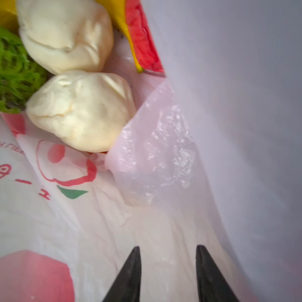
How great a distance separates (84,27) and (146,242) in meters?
0.184

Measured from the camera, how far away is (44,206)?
199mm

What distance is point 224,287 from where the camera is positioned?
0.061 meters

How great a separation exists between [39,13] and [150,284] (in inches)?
8.86

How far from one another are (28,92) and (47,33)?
53 mm

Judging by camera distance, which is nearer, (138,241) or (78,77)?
(78,77)

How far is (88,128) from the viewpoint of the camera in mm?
140

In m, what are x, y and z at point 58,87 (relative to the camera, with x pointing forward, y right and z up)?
(0.143, -0.072, 0.046)

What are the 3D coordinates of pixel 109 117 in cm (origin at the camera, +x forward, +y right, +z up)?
(14.4, -3.3, 2.5)

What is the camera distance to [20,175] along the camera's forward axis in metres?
0.204

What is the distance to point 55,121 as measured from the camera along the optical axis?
144mm

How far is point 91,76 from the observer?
0.140 metres

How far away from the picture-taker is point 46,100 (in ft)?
0.480

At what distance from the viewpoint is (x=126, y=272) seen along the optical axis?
73mm

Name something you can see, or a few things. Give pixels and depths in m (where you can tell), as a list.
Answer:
- yellow banana (117, 15): 0.168 m
- red fruit (143, 44)

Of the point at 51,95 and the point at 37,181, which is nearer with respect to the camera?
the point at 51,95

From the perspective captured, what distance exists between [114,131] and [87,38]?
0.073m

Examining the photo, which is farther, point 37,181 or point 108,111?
point 37,181
